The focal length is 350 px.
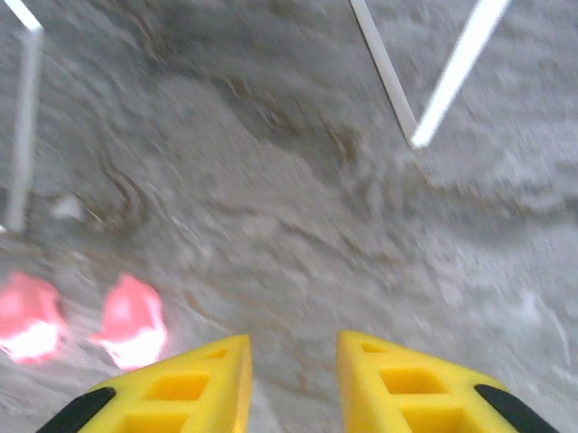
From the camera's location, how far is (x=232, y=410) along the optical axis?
70 millimetres

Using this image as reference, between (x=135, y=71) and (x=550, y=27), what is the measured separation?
0.347 metres

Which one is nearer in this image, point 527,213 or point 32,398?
point 32,398

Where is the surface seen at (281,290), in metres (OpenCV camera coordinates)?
(-0.005, 0.045, 0.216)

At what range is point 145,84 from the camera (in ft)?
0.924

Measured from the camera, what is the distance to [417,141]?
24.8 cm

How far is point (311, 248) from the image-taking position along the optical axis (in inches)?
8.86

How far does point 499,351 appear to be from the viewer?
0.198 m

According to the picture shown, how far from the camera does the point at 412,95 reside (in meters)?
0.270

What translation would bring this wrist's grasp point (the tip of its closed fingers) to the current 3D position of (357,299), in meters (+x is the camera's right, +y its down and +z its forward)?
(0.039, 0.014, 0.119)

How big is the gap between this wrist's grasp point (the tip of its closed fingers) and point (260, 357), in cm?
11.8

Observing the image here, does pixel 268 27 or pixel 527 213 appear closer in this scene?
pixel 527 213

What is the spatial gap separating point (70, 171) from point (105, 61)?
10.6cm

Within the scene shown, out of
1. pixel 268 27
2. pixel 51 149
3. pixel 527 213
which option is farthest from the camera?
pixel 268 27

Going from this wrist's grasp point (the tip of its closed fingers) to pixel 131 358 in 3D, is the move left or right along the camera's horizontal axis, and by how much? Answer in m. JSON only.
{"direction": "left", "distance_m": 0.085}

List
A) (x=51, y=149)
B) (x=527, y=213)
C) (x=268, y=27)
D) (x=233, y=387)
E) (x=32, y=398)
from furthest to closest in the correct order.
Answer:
1. (x=268, y=27)
2. (x=51, y=149)
3. (x=527, y=213)
4. (x=32, y=398)
5. (x=233, y=387)

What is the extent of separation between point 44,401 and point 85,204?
122 mm

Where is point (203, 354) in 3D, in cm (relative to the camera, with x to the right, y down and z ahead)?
(-1.9, 3.1, 7.9)

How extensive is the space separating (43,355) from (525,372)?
0.890 feet

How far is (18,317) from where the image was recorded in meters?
0.188

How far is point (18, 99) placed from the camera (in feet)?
0.917

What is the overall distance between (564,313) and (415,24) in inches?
9.68

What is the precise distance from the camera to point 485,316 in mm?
206

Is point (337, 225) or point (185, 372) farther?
point (337, 225)

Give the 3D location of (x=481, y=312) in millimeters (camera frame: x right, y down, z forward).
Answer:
(113, 57, 206)

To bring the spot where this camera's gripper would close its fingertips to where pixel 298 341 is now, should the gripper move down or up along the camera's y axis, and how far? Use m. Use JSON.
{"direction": "down", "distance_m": 0.037}

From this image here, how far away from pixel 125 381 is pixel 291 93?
24.5 centimetres
